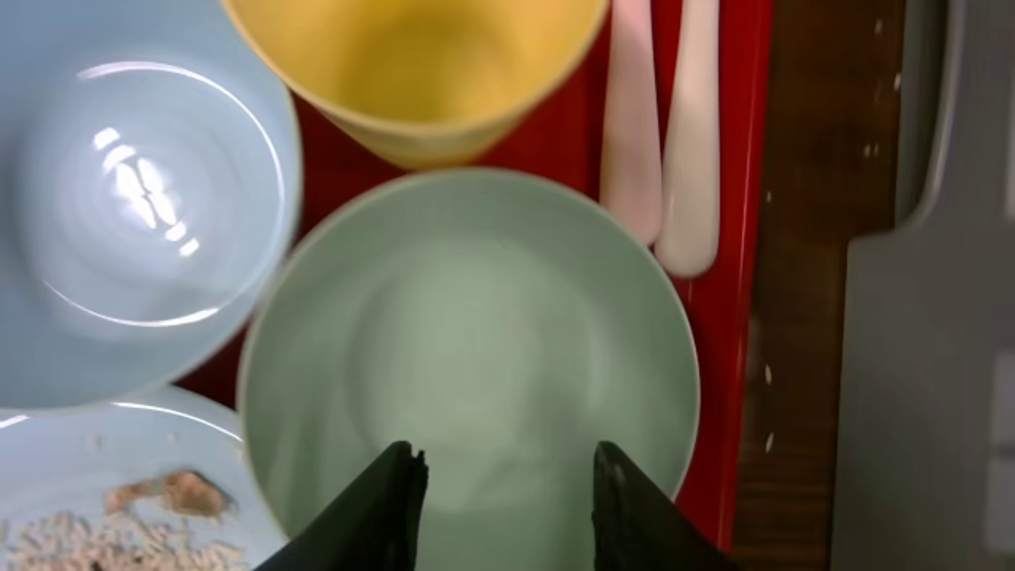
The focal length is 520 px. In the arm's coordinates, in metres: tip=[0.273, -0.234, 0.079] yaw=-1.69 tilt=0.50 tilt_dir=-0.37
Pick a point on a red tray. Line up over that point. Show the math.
Red tray: at (551, 149)
Going straight down, the gripper lands at: (472, 390)
Error right in the picture ≈ 0.028 m
Error up in the picture ≈ 0.086 m
Picture right, in the arm's axes = (cos(yaw), sin(yaw)) = (cos(-1.69), sin(-1.69)) = (-0.119, -0.993)
Picture up, in the arm's axes = (-sin(yaw), cos(yaw)) = (0.993, -0.119)
Move = error right · picture right + error up · picture up = 0.028 · (-0.119, -0.993) + 0.086 · (0.993, -0.119) = (0.082, -0.038) m
Target = tip + move = (0.273, -0.234) + (0.082, -0.038) = (0.355, -0.272) m
Distance to move = √(0.082² + (-0.038)²) = 0.090 m
Already lined up (within 0.02 m)? 0.090 ≥ 0.02, so no
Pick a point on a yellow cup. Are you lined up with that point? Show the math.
Yellow cup: at (424, 72)
Going straight down, the gripper lands at: (472, 390)
Error right in the picture ≈ -0.017 m
Error up in the picture ≈ 0.109 m
Picture right, in the arm's axes = (cos(yaw), sin(yaw)) = (cos(-1.69), sin(-1.69)) = (-0.119, -0.993)
Picture up, in the arm's axes = (-sin(yaw), cos(yaw)) = (0.993, -0.119)
Move = error right · picture right + error up · picture up = -0.017 · (-0.119, -0.993) + 0.109 · (0.993, -0.119) = (0.110, 0.004) m
Target = tip + move = (0.273, -0.234) + (0.110, 0.004) = (0.383, -0.230) m
Distance to move = √(0.110² + 0.004²) = 0.110 m
Lined up (within 0.02 m)? 0.110 ≥ 0.02, so no
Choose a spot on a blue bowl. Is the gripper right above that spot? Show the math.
Blue bowl: at (153, 173)
Going straight down, the gripper lands at: (472, 390)
Error right in the picture ≈ -0.103 m
Error up in the picture ≈ 0.072 m
Picture right, in the arm's axes = (cos(yaw), sin(yaw)) = (cos(-1.69), sin(-1.69)) = (-0.119, -0.993)
Picture up, in the arm's axes = (-sin(yaw), cos(yaw)) = (0.993, -0.119)
Move = error right · picture right + error up · picture up = -0.103 · (-0.119, -0.993) + 0.072 · (0.993, -0.119) = (0.084, 0.094) m
Target = tip + move = (0.273, -0.234) + (0.084, 0.094) = (0.357, -0.140) m
Distance to move = √(0.084² + 0.094²) = 0.126 m
Lined up (within 0.02 m)? 0.126 ≥ 0.02, so no
